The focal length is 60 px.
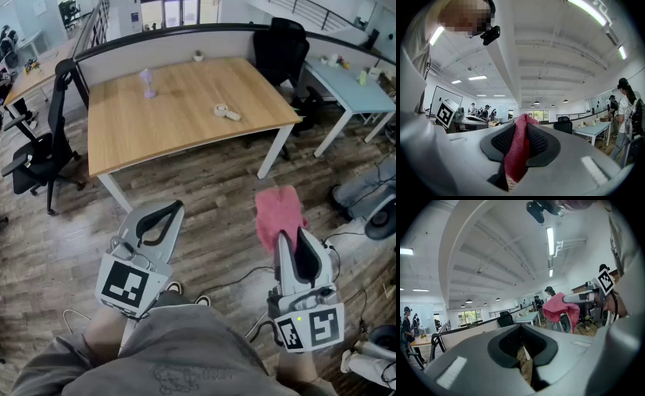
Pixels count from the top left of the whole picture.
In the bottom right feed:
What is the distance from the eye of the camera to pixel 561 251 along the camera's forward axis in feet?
7.026

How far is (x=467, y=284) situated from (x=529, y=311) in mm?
5108

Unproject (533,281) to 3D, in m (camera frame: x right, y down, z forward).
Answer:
(1.305, -1.640, 5.793)

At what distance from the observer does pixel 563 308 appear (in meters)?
0.158

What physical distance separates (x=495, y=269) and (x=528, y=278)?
336.0cm

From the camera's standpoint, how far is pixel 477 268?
8.683ft

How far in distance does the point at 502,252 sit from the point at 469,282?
3492 millimetres

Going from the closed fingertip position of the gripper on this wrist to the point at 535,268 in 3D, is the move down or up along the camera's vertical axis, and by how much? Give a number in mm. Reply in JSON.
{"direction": "up", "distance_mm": 2202}

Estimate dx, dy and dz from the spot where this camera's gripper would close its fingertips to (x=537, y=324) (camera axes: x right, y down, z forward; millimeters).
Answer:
(978, 1568, 3016)

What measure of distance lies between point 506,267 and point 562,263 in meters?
3.924

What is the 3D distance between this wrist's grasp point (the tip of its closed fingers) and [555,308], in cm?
12.8

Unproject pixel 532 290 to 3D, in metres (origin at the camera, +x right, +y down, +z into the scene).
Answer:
(1.131, -0.674, 5.811)

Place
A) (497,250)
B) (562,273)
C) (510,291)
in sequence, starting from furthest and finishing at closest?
(510,291), (562,273), (497,250)

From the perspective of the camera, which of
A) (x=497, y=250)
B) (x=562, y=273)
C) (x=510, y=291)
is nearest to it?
(x=497, y=250)

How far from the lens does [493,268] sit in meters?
3.176

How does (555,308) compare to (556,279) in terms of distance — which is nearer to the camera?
(555,308)

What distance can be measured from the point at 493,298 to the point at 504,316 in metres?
6.007

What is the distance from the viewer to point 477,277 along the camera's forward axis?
335.1 centimetres

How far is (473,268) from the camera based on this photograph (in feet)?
8.298

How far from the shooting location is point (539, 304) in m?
3.821

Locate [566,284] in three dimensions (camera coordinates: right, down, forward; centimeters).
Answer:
(430.3, -116.6, 456.6)

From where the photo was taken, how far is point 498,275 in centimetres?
416.3

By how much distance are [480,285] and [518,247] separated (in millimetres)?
4280

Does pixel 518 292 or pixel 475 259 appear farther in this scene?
pixel 518 292

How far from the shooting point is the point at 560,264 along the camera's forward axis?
3415mm

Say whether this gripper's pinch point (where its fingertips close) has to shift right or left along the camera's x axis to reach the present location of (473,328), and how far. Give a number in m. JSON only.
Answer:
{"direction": "left", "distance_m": 0.962}

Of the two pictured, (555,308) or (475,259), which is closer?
(555,308)
